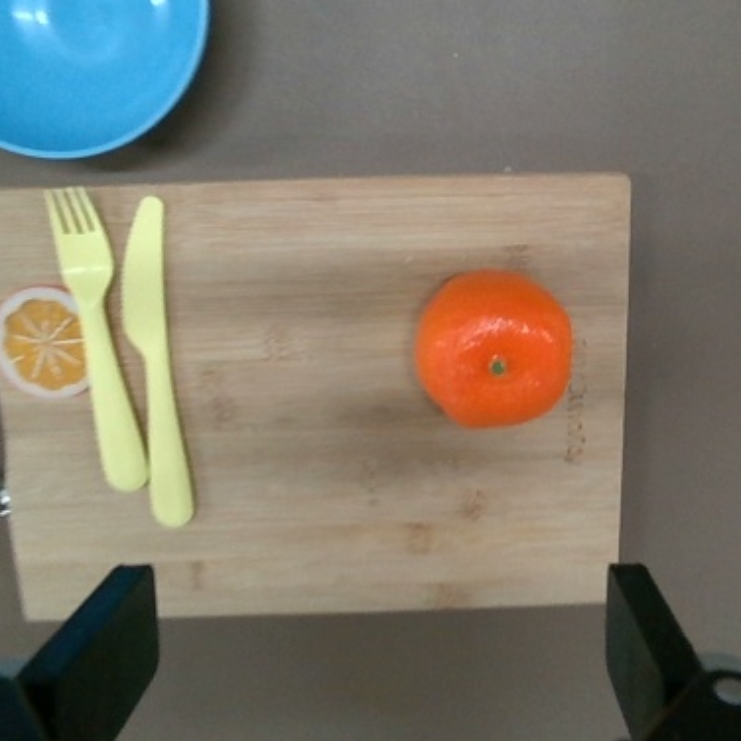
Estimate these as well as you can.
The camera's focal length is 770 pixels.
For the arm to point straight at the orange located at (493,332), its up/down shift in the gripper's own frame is 2.9 centimeters up.
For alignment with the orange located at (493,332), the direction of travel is right.
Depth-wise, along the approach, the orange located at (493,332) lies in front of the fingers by 17.7 centimeters.
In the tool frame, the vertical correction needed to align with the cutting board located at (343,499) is 7.1 centimeters down.
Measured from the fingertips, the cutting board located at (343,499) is 25.5 centimeters away.
